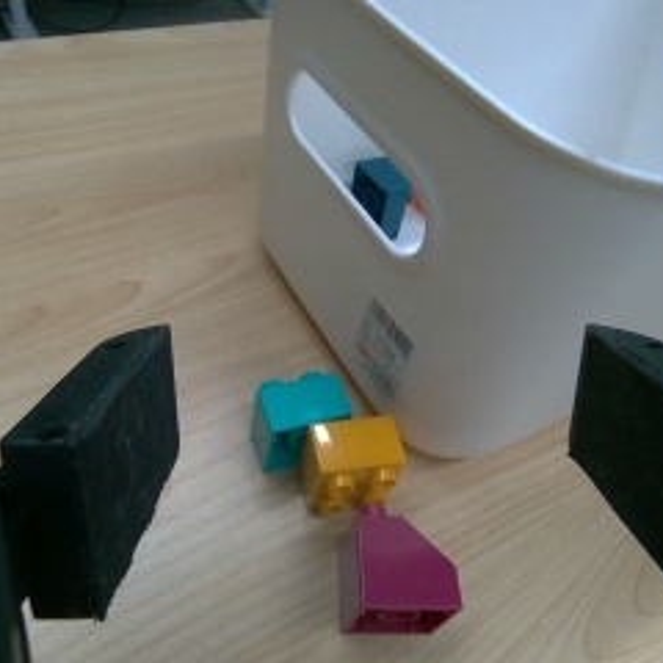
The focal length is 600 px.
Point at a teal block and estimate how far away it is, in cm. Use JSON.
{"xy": [291, 415], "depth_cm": 21.3}
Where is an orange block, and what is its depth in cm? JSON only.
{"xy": [357, 459], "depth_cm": 20.6}
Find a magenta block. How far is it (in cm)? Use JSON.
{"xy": [396, 573], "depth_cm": 18.3}
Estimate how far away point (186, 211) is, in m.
0.317
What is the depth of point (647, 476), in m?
0.081
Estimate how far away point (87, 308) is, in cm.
26.6
